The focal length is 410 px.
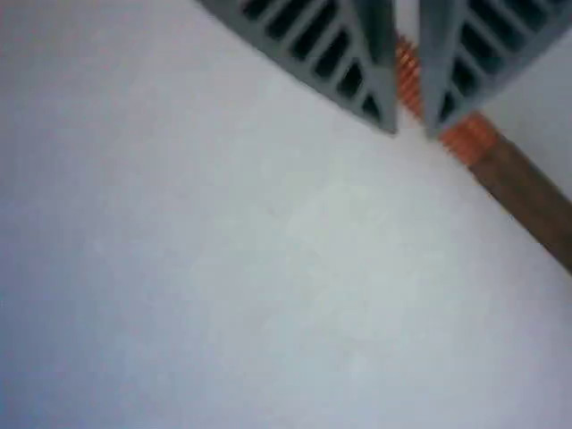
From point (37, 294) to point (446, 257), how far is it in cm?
16.7

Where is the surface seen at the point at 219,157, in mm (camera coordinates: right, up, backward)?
(-26, 23, -183)

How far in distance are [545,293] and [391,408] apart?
3.19 inches

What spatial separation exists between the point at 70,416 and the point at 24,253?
66mm

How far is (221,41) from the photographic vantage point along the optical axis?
0.202 metres

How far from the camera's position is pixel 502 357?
0.529 feet

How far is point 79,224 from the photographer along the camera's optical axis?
0.558 feet

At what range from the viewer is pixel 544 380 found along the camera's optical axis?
0.159 m

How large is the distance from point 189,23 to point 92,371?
164mm

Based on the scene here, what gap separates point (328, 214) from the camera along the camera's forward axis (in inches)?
6.94

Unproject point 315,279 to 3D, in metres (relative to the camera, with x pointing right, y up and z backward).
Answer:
(0.016, -0.029, -0.167)

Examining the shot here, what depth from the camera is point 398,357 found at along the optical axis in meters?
0.160

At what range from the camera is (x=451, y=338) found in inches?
6.41

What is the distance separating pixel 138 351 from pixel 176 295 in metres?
0.025

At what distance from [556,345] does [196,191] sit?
16.1cm

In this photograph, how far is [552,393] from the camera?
158mm

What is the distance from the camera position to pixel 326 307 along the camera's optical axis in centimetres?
16.4

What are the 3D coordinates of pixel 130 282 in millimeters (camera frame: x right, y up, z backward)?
(-58, -30, -164)
